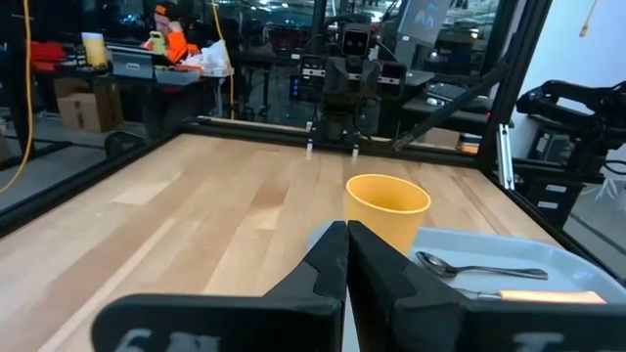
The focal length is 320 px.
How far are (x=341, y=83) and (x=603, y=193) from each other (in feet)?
12.47

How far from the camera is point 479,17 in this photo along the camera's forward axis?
316.3cm

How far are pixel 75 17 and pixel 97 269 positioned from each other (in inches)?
138.81

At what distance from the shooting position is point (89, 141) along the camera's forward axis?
2.85 metres

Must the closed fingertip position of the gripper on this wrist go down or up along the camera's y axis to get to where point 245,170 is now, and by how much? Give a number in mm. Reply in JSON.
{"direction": "up", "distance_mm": 35}

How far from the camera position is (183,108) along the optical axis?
2.33m

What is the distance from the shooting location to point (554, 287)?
0.37m

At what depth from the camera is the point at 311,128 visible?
793 millimetres

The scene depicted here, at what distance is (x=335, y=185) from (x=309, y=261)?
50.6 cm

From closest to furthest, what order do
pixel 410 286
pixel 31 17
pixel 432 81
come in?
pixel 410 286
pixel 432 81
pixel 31 17

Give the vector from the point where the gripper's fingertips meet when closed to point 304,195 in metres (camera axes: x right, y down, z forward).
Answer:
(-0.029, 0.008, 0.416)

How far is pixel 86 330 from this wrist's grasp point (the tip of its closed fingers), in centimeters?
26.4

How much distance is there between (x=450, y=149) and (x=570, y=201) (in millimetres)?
308

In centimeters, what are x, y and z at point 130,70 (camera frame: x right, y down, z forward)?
(-108.4, -63.3, 183.3)

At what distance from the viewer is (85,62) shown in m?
1.98

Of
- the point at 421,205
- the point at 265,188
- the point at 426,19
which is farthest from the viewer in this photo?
the point at 426,19

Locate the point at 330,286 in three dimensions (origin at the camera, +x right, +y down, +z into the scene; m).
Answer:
(0.003, 0.021, 0.062)

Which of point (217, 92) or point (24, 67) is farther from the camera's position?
point (217, 92)

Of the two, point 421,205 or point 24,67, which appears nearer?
point 421,205

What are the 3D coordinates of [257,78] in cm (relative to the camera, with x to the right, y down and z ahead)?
(-62.4, -107.4, 338.1)

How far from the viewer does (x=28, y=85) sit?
1.66 m

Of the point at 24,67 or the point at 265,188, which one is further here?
the point at 24,67

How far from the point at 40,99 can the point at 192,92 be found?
1972 millimetres

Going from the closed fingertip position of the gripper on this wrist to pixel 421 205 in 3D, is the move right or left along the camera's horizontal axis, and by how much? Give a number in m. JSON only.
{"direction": "right", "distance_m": 0.092}

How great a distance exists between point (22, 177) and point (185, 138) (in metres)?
2.26

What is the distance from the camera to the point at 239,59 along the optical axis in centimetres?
323.0

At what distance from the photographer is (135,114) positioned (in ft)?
10.88
